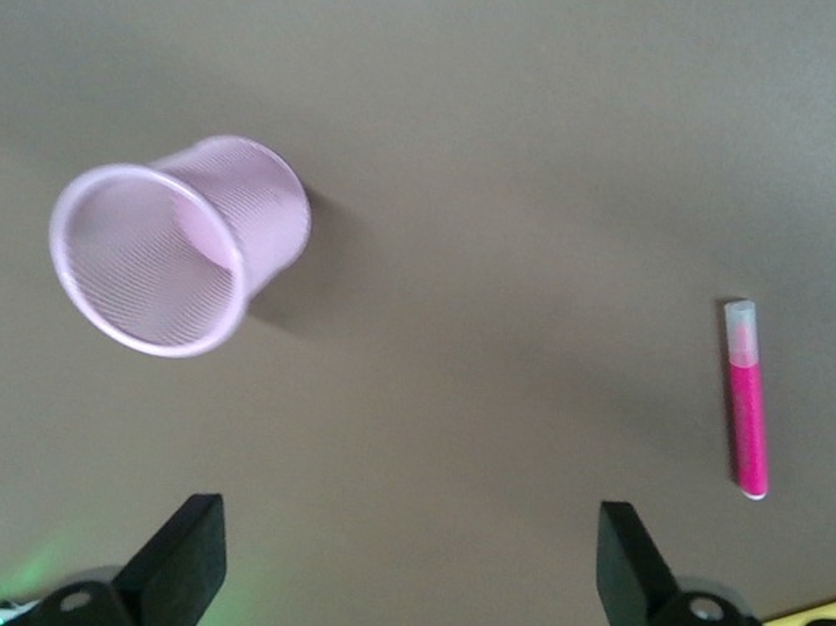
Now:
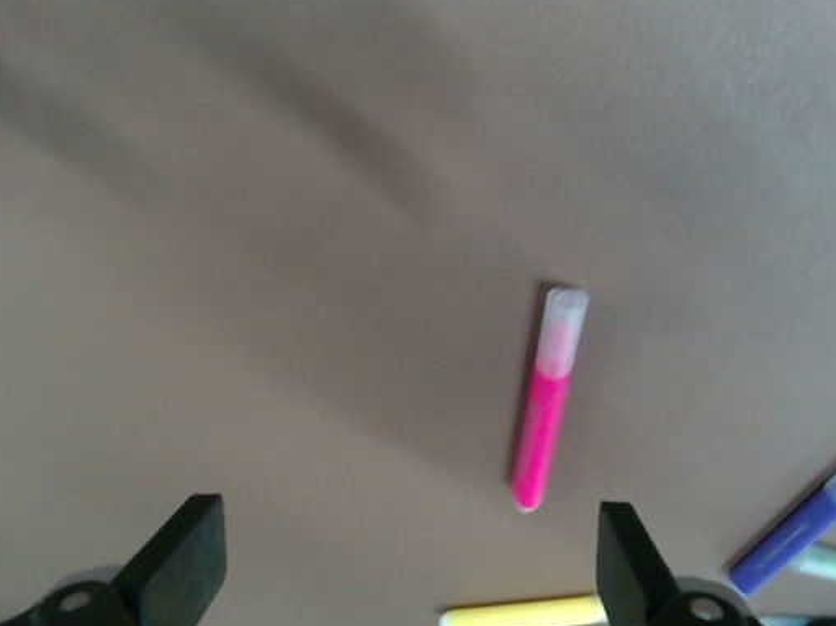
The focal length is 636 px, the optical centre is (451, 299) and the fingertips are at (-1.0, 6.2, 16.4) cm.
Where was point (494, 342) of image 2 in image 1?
[696, 352]
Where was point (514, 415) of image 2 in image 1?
[725, 412]
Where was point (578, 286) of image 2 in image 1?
[744, 298]
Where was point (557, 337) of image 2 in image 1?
[740, 335]
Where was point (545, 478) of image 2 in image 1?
[764, 461]
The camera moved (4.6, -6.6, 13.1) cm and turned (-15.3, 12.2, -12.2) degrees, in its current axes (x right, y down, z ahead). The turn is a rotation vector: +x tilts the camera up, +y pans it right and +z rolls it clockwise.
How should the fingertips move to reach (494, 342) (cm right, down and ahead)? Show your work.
In image 1: (696, 352)
Lens distortion: small
Without the rotation = (696, 352) rotated by (15.3, -12.2, 12.2) degrees = (553, 218)
Parallax in y = 218 - 342 = -124 px
Pixels from centre = 218 - 299 = -81 px
Depth = (focal length * move down - pixels from centre * move ahead) / parallax = (636 * (-6.6) - (-81) * 13.1) / (-124) = (-4197.6 - (-1061.1)) / (-124) = -3136.5 / (-124) = 25.3 cm
Right of the camera = (x - centre x) * depth / focal length = (494 - 451) * 25.3 / 636 = 1.7 cm
Down from the camera = (y - centre y) * depth / focal length = (342 - 299) * 25.3 / 636 = 1.7 cm
Offset = (right, down, depth) - fingertips = (1.7, 1.7, 25.3) - (-1.0, 6.2, 16.4) = (2.7, -4.5, 8.9) cm
Between the fingers? no
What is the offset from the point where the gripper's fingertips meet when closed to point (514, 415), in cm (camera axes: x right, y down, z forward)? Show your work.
In image 1: (725, 412)
Lens distortion: small
Without the rotation = (725, 412) rotated by (15.3, -12.2, 12.2) degrees = (563, 277)
Parallax in y = 277 - 415 = -138 px
Pixels from centre = 277 - 299 = -22 px
Depth = (focal length * move down - pixels from centre * move ahead) / parallax = (636 * (-6.6) - (-22) * 13.1) / (-138) = (-4197.6 - (-288.2)) / (-138) = -3909.4 / (-138) = 28.3 cm
Right of the camera = (x - centre x) * depth / focal length = (514 - 451) * 28.3 / 636 = 2.8 cm
Down from the camera = (y - centre y) * depth / focal length = (415 - 299) * 28.3 / 636 = 5.2 cm
Offset = (right, down, depth) - fingertips = (2.8, 5.2, 28.3) - (-1.0, 6.2, 16.4) = (3.8, -1.0, 11.9) cm
Between the fingers? no
